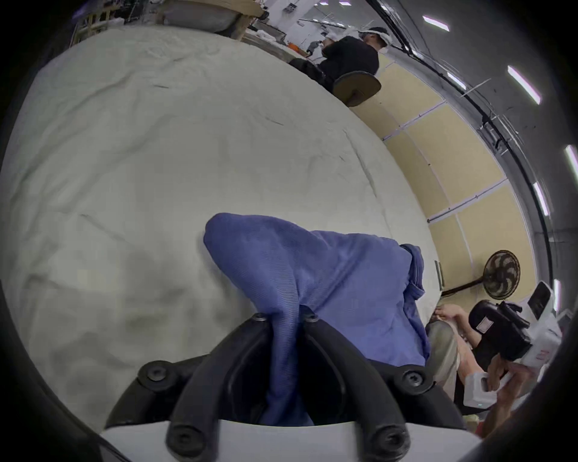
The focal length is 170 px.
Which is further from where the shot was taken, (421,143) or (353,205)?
(421,143)

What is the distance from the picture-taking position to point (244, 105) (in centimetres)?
19.0

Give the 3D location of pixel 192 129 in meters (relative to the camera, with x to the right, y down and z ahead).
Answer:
(-0.093, -0.098, 0.128)

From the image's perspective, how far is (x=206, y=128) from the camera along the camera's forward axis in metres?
0.14

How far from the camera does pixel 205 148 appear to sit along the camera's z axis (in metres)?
0.13

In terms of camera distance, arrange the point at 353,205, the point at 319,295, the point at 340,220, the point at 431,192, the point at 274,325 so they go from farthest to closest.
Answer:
the point at 431,192 > the point at 353,205 > the point at 340,220 > the point at 319,295 > the point at 274,325

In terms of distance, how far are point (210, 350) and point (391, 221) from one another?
40.5cm

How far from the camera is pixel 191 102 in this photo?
0.14 m

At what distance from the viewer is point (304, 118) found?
288 millimetres

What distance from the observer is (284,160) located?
0.19 m

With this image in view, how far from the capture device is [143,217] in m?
0.08

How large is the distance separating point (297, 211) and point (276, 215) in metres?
0.03

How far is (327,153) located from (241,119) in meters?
0.16

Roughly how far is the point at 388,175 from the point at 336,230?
0.53 m

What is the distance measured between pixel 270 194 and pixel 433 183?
167.0cm

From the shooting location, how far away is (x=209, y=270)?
3.98 inches

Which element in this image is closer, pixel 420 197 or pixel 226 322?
pixel 226 322

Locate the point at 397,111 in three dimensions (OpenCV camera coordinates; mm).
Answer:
(1201, -1340, 1346)

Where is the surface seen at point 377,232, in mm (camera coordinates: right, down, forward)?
(155, 1, 274)

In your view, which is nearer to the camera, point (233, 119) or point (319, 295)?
point (319, 295)

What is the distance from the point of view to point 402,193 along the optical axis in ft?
1.99

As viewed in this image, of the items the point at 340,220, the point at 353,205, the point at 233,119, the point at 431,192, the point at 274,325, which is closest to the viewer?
the point at 274,325

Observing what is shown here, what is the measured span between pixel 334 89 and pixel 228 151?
4.572ft
